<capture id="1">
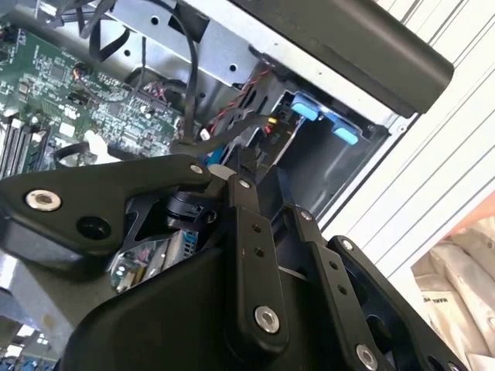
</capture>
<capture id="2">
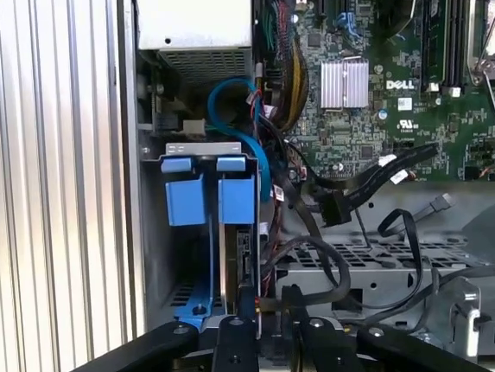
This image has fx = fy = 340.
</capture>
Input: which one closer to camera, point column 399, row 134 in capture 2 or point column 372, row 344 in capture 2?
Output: point column 372, row 344 in capture 2
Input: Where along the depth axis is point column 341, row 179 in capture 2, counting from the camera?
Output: around 0.335 m
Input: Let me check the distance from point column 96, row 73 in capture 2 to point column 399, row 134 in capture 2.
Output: around 0.313 m
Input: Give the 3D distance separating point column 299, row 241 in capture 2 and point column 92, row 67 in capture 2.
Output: around 0.286 m
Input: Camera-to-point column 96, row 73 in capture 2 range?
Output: around 0.355 m
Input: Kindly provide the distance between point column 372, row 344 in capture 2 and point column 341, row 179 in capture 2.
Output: around 0.249 m
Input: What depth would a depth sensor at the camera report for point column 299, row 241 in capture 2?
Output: around 0.221 m
